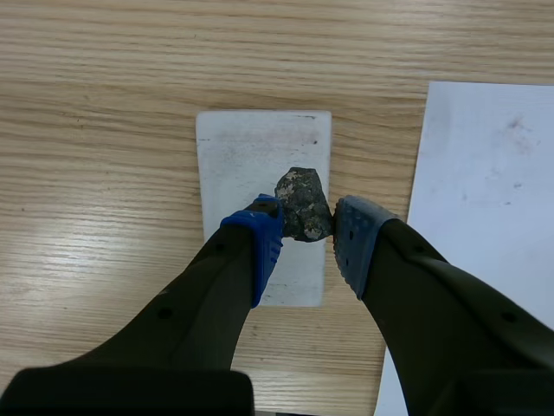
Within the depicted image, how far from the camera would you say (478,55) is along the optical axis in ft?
0.488

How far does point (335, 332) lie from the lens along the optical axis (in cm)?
19.9

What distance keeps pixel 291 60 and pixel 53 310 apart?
203 millimetres

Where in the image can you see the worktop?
(87, 104)

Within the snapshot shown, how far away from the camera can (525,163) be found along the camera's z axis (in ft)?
0.530

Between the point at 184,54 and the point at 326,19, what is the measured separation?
6.6cm

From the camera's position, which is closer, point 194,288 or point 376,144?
point 194,288

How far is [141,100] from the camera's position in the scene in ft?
0.542

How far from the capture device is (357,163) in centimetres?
16.7

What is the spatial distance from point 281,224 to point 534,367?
0.303ft

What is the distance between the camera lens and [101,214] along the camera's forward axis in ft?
0.611

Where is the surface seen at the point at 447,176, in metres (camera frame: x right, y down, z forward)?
(0.082, -0.019, 0.166)

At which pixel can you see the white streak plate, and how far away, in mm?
(247, 152), 156 mm

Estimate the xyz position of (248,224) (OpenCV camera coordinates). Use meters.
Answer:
(-0.011, 0.003, 0.116)

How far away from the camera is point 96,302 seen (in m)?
0.205

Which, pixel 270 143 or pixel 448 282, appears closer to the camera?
pixel 448 282

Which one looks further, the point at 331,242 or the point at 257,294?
the point at 331,242

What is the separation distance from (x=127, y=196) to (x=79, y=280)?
0.065 m

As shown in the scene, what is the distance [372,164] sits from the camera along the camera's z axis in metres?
0.167
